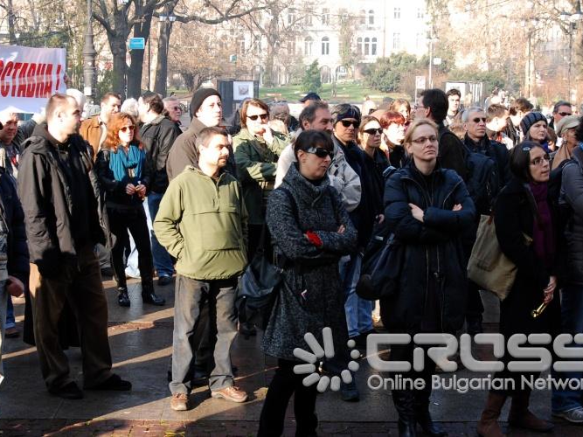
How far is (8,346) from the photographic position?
807cm

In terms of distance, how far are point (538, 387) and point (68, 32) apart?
33.0m

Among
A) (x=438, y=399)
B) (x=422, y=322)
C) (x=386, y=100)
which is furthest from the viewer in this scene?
(x=386, y=100)

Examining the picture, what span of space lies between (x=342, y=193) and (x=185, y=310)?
1.50 metres

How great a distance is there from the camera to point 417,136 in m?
5.87

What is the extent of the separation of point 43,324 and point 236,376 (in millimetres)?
1527

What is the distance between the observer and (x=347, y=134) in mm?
7505

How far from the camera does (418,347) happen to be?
5808mm

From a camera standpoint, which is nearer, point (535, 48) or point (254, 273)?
point (254, 273)

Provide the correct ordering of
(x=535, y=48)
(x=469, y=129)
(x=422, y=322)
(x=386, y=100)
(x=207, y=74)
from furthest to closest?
(x=207, y=74), (x=535, y=48), (x=386, y=100), (x=469, y=129), (x=422, y=322)

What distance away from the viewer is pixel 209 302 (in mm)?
6655

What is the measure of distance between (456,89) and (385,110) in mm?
5593

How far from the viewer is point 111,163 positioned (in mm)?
9111

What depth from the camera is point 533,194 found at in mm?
6001

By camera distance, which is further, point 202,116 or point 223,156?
point 202,116

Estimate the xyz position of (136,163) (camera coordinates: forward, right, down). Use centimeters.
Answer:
(919, -150, -54)

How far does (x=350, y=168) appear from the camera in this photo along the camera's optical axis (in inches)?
284

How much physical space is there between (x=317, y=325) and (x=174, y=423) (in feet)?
4.48

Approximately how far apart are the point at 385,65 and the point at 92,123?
71.0 m

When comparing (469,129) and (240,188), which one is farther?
(469,129)

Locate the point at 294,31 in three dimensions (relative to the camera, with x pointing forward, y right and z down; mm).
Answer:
(79143, 290, -15575)

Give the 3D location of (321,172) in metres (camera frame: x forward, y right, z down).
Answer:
(5.68, 0.18, -0.27)

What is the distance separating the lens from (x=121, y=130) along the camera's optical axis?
29.6ft
